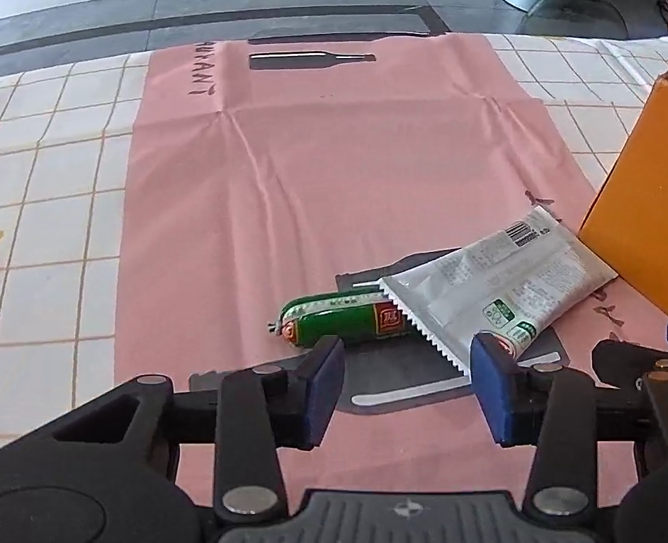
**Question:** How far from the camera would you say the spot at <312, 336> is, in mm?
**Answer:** Approximately 230 millimeters.

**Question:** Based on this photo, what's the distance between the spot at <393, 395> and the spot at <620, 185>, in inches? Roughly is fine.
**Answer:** About 6 inches apart.

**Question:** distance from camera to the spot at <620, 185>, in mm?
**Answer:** About 245 millimeters.

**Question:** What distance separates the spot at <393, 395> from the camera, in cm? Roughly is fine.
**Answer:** 23 centimeters or so.

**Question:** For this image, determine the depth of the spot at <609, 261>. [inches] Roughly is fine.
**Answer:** Looks like 11 inches.

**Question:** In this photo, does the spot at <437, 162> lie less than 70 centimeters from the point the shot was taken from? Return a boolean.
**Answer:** true

